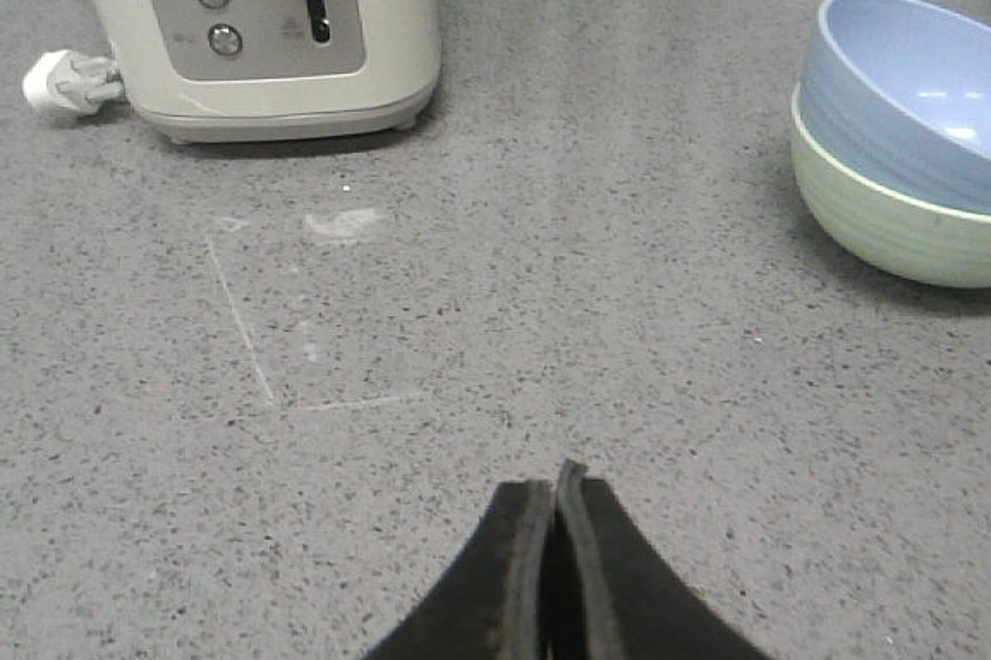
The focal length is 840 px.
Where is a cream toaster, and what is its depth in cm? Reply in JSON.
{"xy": [231, 54], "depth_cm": 36.2}
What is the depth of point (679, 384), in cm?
30.7
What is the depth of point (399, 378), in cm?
30.7
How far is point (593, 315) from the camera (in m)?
0.332
